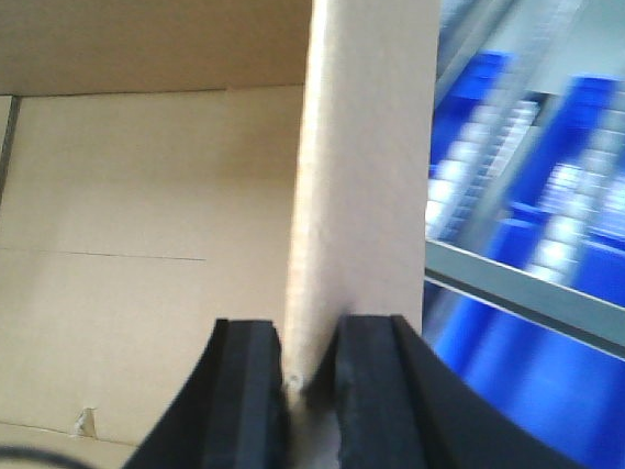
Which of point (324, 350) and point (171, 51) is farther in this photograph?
point (171, 51)

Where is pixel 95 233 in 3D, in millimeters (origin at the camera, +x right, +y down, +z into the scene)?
(-158, -1, 397)

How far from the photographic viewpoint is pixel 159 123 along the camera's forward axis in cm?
38.2

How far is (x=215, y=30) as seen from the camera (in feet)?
0.889

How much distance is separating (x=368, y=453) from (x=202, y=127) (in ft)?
1.070

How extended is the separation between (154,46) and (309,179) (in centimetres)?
22.6

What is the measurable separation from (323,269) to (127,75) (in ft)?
0.929

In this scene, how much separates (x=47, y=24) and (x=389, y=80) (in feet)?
0.783

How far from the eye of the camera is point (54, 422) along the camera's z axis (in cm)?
37.1

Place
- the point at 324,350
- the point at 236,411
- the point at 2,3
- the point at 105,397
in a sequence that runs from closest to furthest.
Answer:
the point at 236,411 < the point at 324,350 < the point at 2,3 < the point at 105,397

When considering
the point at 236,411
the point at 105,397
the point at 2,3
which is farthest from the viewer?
the point at 105,397

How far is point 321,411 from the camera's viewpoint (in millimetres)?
107

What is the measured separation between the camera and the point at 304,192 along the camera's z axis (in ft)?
0.358

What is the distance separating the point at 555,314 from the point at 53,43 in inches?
18.58

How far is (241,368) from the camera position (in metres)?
0.092

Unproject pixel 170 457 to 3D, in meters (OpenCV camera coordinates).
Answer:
(-0.019, 0.029, 0.074)

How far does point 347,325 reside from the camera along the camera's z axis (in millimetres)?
106

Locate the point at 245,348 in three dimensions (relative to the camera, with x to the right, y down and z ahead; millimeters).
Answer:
(-12, 20, 98)

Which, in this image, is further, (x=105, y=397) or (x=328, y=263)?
(x=105, y=397)

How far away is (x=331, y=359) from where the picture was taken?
11.0 centimetres

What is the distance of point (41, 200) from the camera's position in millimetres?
417

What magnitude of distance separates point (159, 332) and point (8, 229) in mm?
168
